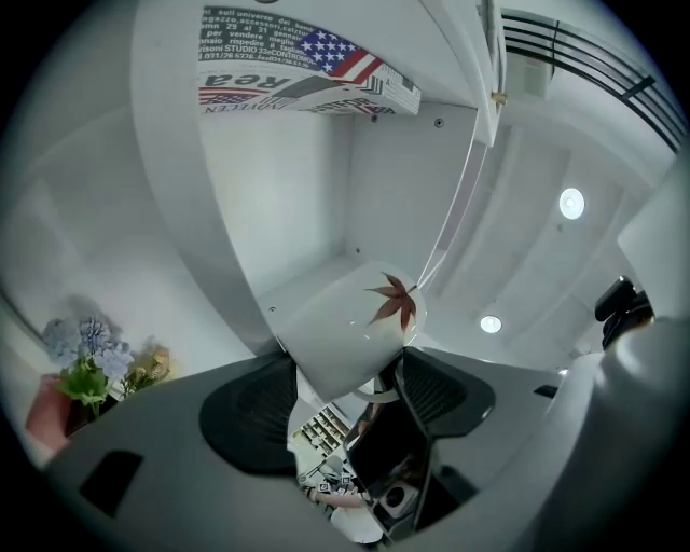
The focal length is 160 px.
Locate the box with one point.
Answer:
(314,76)

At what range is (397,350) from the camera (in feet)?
0.276

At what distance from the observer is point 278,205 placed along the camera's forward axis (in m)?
0.287

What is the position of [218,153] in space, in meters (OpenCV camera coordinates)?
(-0.185, -0.173, 0.167)

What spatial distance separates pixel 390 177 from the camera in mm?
291

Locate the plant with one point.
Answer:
(93, 372)

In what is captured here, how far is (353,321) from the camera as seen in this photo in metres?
0.081

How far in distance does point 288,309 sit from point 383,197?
310mm

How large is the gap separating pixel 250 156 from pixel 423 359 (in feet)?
1.060

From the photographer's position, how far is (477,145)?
331 millimetres

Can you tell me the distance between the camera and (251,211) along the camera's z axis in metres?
0.256

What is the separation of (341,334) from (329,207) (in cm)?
35.5

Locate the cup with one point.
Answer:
(352, 330)

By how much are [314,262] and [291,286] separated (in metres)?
0.099

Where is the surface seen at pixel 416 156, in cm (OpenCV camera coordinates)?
(12.4, -20.6, 23.9)

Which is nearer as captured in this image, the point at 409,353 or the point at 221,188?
the point at 409,353

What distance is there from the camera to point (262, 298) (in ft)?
1.104

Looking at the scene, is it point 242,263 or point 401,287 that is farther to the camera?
point 242,263

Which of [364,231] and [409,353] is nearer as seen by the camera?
[409,353]

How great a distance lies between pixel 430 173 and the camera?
0.776ft
